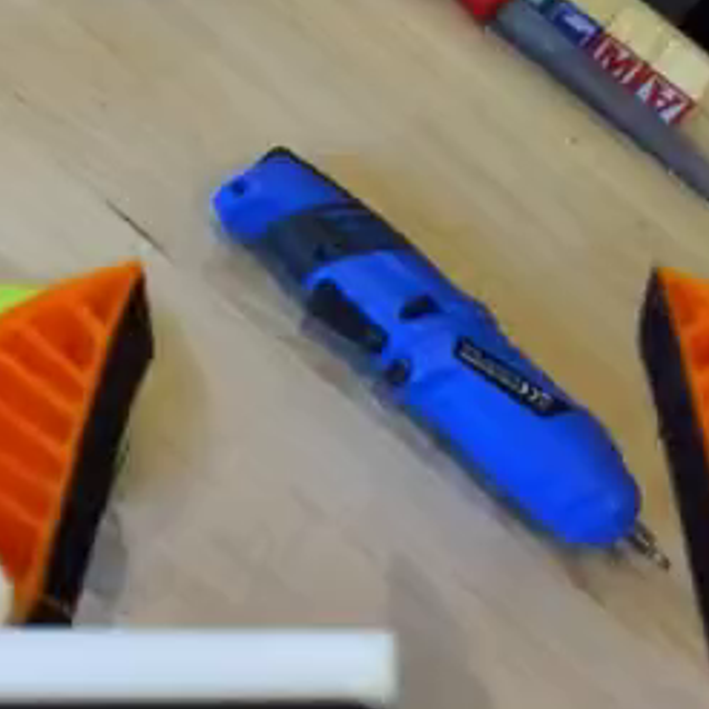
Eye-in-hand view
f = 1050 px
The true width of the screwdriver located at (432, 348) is 5 cm.
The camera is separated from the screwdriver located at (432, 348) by 40 cm.
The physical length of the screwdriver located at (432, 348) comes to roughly 23 cm.
